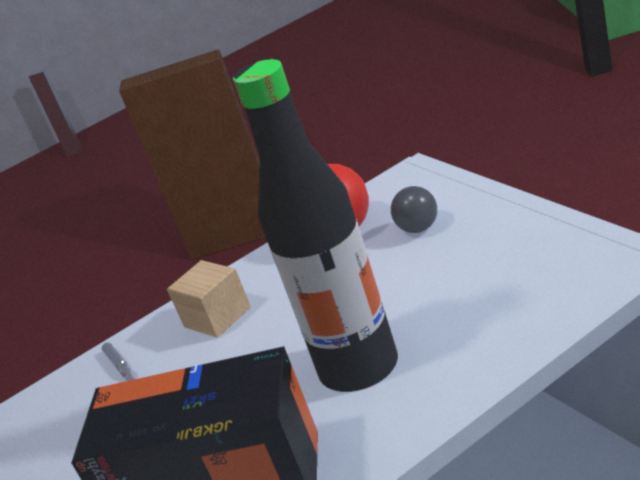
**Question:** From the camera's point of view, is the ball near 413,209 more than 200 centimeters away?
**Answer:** Nope

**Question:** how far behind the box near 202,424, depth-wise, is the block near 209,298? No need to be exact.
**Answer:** 19 centimeters

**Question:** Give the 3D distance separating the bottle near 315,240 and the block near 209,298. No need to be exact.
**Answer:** 18 centimeters

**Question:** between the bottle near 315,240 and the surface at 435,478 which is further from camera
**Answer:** The surface at 435,478

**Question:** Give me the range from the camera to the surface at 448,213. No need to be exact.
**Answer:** 80 centimeters

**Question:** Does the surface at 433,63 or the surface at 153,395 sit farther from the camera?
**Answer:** The surface at 433,63

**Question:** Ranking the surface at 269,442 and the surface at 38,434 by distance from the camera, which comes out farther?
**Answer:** The surface at 38,434

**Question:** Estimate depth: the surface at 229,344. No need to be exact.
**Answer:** 73 centimeters

